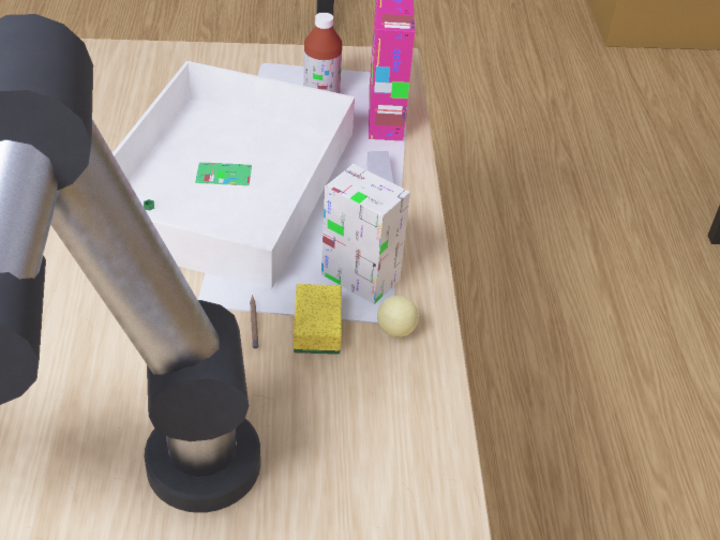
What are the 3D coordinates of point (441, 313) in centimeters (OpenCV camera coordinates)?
(11.6, 6.1, 142.0)

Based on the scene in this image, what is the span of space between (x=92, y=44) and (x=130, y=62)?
0.097 metres

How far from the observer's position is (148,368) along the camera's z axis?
107.4cm

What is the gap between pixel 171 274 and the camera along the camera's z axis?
3.170ft

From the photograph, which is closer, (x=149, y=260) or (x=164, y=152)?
(x=149, y=260)

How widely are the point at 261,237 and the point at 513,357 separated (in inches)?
42.43

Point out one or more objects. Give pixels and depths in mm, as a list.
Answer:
- pencil [254, 323]: 1371 mm
- ball [398, 316]: 1339 mm
- sponge [317, 318]: 1343 mm
- box [390, 69]: 1606 mm

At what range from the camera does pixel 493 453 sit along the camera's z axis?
86.84 inches

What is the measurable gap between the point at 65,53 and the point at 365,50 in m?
1.148

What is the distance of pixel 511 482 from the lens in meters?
2.153

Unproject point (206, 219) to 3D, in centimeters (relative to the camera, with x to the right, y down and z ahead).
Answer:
(-23.4, -7.7, 152.7)

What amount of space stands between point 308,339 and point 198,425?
0.949 feet

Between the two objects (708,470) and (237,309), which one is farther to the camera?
(708,470)

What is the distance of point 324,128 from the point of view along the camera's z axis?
1714 mm

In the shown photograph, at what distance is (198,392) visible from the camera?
1.029 metres

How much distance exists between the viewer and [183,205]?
1.548 metres

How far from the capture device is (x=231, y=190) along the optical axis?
1580 millimetres

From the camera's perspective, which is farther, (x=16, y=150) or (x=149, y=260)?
(x=149, y=260)
